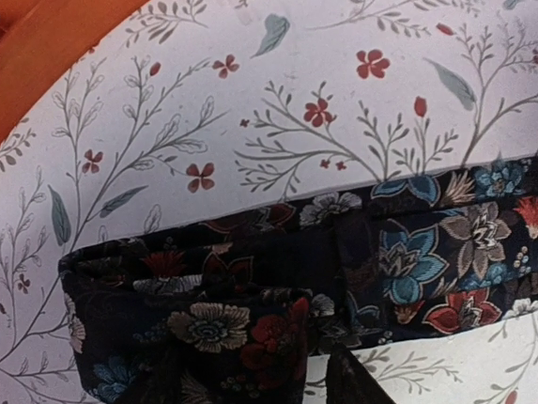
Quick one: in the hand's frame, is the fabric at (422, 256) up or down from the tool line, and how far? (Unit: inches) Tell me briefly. Go 1 inch up.
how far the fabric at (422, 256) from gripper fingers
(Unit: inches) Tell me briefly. Looks like 3 inches.
